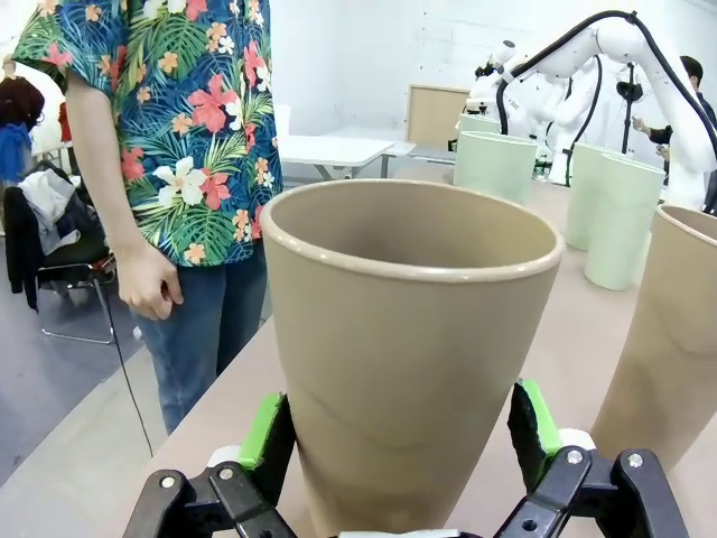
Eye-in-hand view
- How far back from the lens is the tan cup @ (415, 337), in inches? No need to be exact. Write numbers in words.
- Three inches.
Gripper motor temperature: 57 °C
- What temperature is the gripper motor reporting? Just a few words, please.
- 57 °C
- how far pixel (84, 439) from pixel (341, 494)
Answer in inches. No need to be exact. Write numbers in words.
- Sixty inches.
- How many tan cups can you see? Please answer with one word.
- Two
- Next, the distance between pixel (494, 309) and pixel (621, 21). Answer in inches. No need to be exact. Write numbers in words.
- Forty-two inches.
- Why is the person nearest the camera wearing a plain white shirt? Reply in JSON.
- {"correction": "The shirt isn't plain white; it is dark blue with a colourful pattern of flowers and leaves."}
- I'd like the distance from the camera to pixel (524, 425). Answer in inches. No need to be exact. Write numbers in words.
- Four inches.
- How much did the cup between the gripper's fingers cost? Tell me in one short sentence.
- I can't tell its price from the photo.
